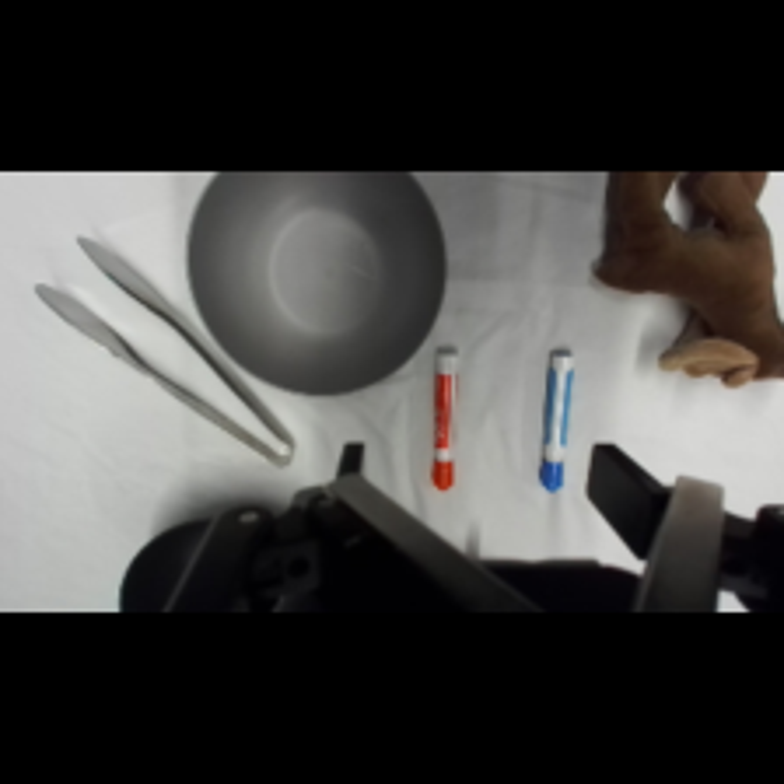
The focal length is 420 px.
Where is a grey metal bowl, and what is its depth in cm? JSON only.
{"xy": [313, 281], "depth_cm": 34.8}
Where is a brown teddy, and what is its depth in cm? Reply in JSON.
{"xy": [726, 267], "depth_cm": 32.1}
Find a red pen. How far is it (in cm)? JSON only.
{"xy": [446, 358], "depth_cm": 36.0}
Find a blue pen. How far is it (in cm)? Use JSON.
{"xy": [561, 369], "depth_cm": 36.6}
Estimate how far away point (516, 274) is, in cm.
35.4
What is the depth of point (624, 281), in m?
0.339
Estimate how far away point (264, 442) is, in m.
0.380
